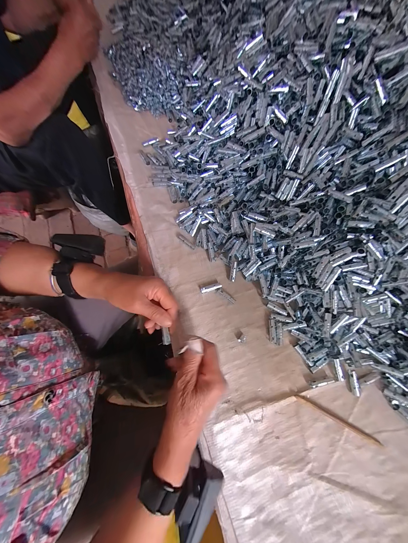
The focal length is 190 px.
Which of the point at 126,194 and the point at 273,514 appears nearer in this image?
the point at 273,514

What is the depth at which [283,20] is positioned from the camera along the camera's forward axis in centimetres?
34.5

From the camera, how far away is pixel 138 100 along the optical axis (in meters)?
0.460

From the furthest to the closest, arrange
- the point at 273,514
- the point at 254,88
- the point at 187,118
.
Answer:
the point at 187,118, the point at 254,88, the point at 273,514

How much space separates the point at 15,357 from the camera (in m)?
0.218

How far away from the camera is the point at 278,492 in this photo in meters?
0.273

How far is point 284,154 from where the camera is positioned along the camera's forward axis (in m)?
0.363

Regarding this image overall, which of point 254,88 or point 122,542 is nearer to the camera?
point 122,542

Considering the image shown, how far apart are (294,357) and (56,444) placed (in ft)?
1.149

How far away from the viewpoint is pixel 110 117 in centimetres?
44.8

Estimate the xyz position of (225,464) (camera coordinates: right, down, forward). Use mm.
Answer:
(32, 282, 279)

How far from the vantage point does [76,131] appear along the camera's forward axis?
1.455 feet

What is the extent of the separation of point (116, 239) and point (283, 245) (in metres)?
0.779

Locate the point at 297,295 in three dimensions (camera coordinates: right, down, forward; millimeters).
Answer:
(164, 42, 337)

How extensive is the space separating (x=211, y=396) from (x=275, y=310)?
191 millimetres

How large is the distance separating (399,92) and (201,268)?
0.410m

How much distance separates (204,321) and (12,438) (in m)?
0.258

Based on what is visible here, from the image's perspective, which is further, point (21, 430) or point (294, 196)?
point (294, 196)

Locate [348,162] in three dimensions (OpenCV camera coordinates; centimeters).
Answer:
(25.2, -19.2, 33.4)

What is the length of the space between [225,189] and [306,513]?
521mm

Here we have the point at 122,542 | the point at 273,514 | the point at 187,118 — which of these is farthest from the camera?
the point at 187,118

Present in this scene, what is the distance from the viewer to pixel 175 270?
0.365 m

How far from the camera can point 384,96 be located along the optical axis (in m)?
0.305
